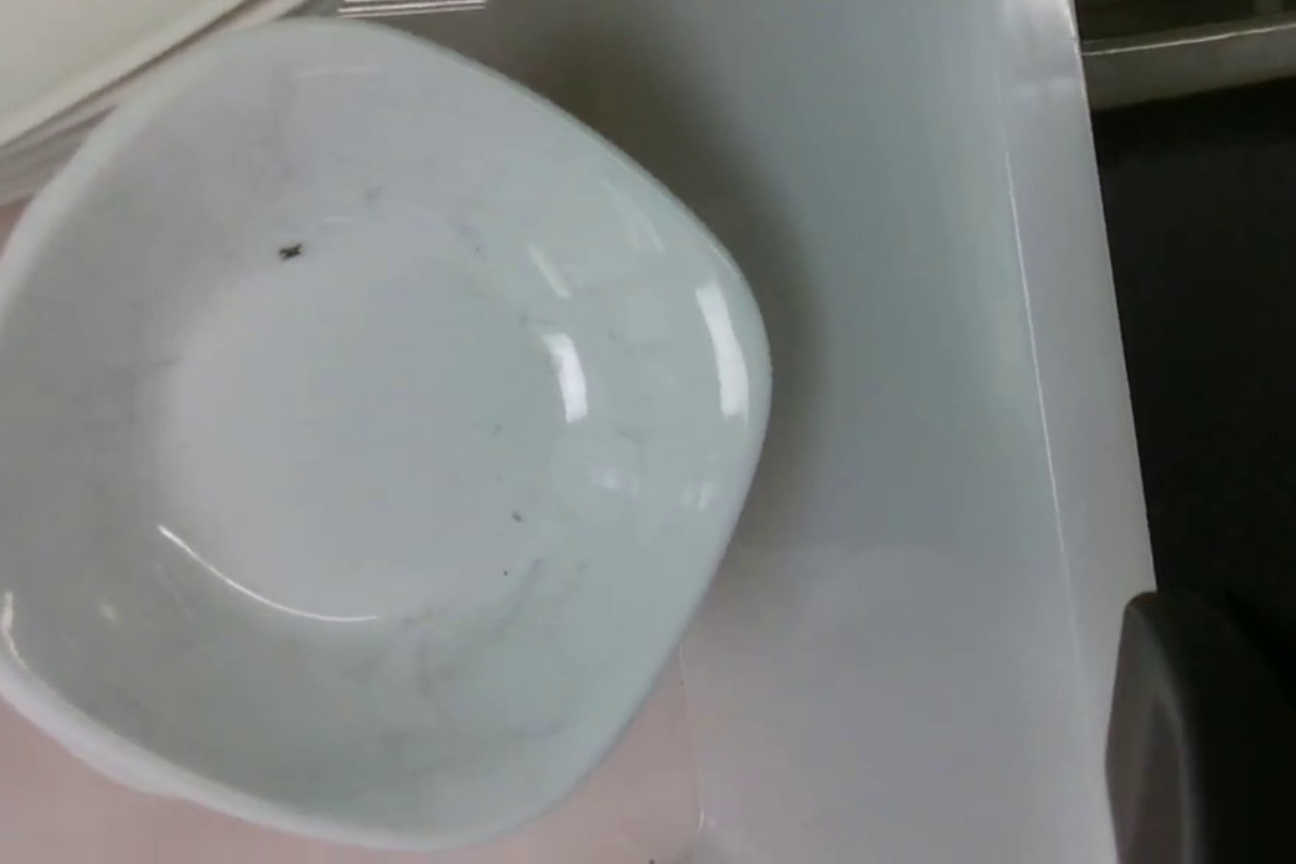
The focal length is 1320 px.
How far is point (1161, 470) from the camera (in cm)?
40.1
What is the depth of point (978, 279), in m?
0.220
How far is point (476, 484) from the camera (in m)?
0.248
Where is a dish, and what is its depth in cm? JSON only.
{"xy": [342, 443], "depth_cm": 24.0}
